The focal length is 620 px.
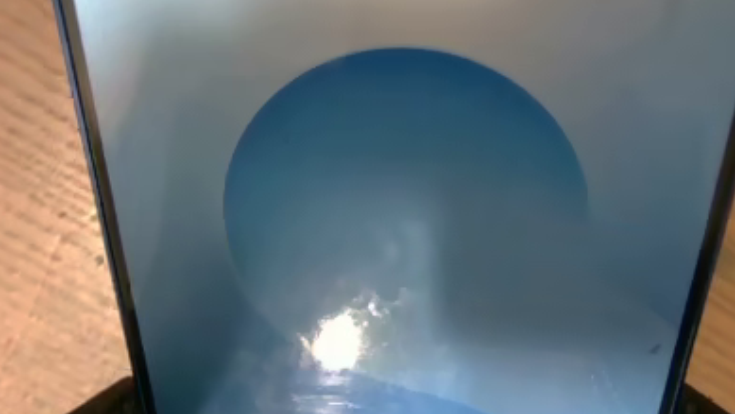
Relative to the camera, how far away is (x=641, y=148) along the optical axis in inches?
2.78

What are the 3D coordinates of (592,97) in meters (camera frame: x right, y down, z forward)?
(0.026, -0.013, 0.069)

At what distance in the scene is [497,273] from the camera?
3.09 inches

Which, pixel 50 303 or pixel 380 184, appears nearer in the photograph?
pixel 380 184

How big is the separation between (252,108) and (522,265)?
0.04 metres

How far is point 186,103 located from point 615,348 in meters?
0.06

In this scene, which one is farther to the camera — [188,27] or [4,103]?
[4,103]

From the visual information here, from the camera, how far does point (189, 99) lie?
74 mm

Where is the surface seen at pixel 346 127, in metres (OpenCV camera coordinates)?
(-0.002, -0.009, 0.074)

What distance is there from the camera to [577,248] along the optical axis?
0.250 feet

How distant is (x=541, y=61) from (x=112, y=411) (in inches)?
2.77

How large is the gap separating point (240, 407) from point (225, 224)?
0.092ft

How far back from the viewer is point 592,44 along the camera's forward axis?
0.07 m

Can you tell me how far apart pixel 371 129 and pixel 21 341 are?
4.82 inches

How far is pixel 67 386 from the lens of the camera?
0.16 metres

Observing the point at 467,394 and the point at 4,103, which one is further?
the point at 4,103

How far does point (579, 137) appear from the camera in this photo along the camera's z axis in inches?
2.79

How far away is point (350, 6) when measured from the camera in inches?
2.68

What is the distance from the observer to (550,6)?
6.6 cm

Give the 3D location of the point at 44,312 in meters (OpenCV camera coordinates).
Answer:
(-0.075, 0.025, 0.149)
